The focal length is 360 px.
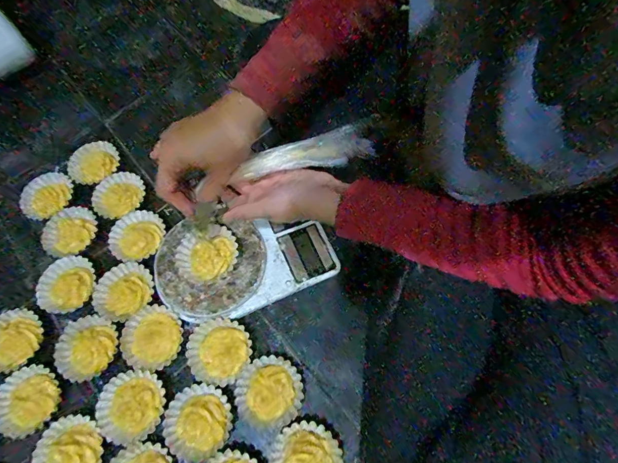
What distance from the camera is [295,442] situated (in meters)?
0.386

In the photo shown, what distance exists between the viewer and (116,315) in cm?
44.8

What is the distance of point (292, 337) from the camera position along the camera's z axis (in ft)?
1.445

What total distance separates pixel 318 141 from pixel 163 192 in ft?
0.532

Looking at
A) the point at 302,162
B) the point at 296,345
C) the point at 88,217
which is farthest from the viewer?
the point at 88,217

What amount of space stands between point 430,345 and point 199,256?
0.285 meters

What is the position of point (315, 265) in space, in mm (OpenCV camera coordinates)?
(8, 42, 463)

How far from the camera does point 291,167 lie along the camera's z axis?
1.248 feet

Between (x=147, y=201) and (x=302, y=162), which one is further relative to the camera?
(x=147, y=201)

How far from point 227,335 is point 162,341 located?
0.079 m

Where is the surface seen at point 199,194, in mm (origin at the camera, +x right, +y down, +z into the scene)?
(-111, -38, 368)

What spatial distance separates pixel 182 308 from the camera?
1.422 ft

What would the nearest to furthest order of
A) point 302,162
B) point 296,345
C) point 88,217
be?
point 302,162 → point 296,345 → point 88,217

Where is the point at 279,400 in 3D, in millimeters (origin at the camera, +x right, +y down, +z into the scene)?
(-32, 185, 402)

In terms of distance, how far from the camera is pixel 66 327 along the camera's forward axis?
0.443m

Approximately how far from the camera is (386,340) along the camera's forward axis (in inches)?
16.95

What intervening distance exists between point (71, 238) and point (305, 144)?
34.7 cm

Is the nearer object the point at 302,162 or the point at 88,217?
the point at 302,162

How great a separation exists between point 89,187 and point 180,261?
20.2 centimetres

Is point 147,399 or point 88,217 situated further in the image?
point 88,217

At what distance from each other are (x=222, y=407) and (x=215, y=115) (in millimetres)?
308

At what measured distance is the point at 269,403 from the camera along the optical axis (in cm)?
39.8

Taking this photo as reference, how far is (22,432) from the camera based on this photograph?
1.309 feet
